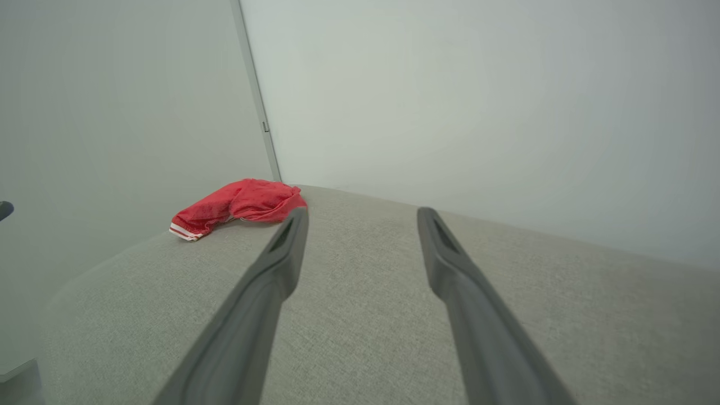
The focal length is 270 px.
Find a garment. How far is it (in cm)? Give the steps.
Location: (241, 203)
Edges: (171, 220), (300, 192)
Apparent size = √((300 - 171)² + (220 - 192)²) = 132 px
Physical size ≈ 22.0 cm
Distance from the camera = focal length · physical size / apparent size = 270 · 22.0 / 132 = 45.0 cm
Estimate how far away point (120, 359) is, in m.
0.264
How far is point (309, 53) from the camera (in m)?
0.759
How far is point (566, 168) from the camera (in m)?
0.493
